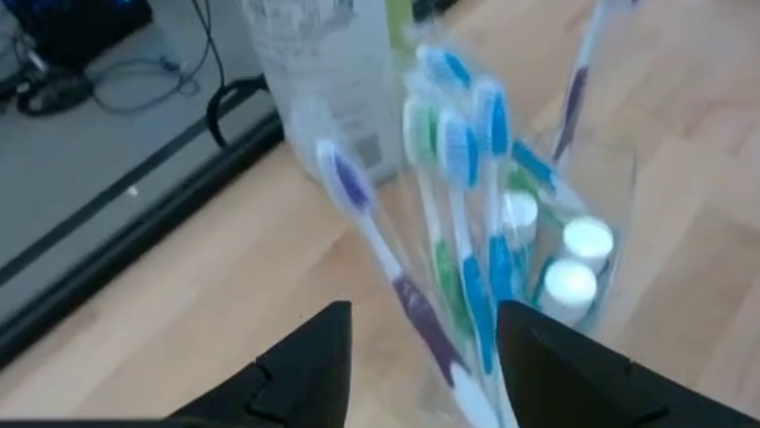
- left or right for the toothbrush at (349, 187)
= left
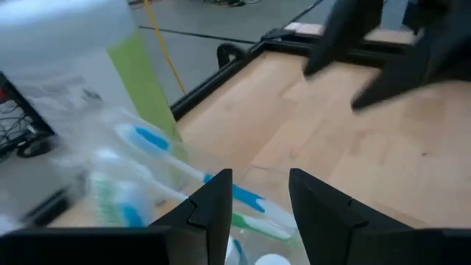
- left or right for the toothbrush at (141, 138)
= left
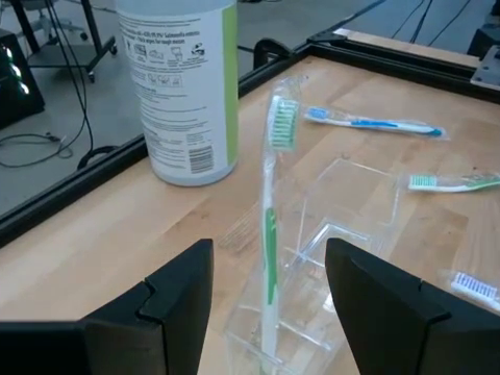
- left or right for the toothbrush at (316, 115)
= right
